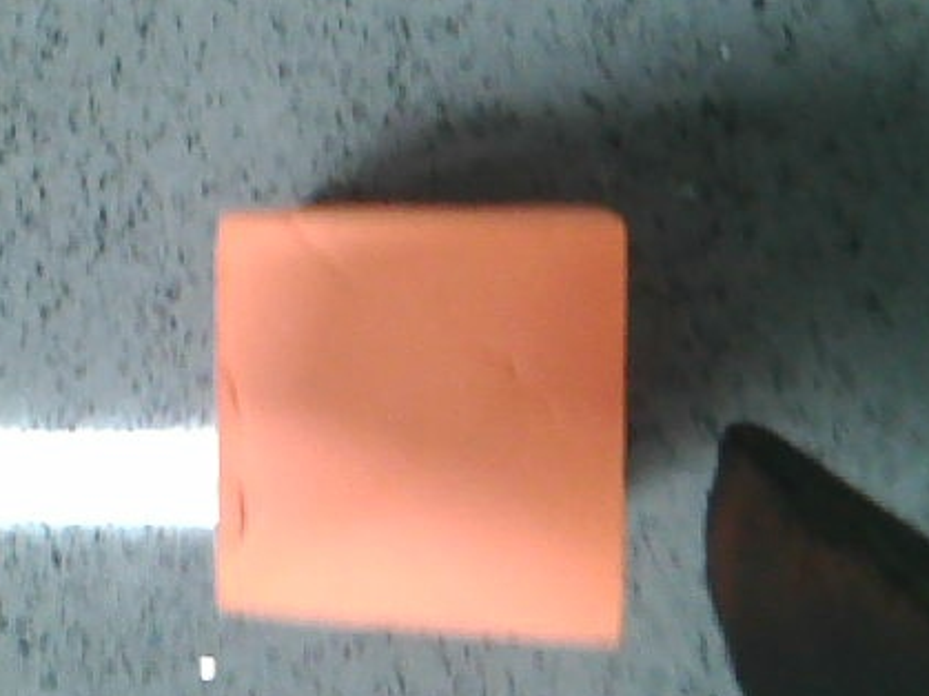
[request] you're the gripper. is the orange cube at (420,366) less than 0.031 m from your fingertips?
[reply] no
